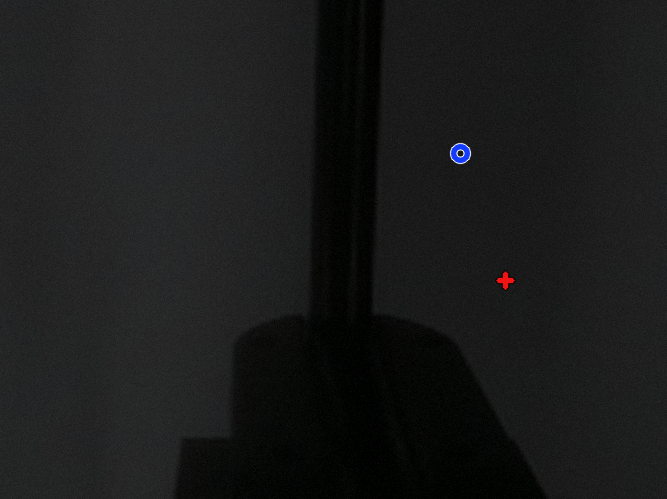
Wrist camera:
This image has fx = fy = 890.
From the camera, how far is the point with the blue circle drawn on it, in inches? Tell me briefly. Roughly 6.8 in from the viewpoint.
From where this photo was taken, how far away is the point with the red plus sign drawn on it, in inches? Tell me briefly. Approximately 6.8 in.
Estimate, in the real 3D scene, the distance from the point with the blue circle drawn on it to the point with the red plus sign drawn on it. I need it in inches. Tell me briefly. approx 1.0 in
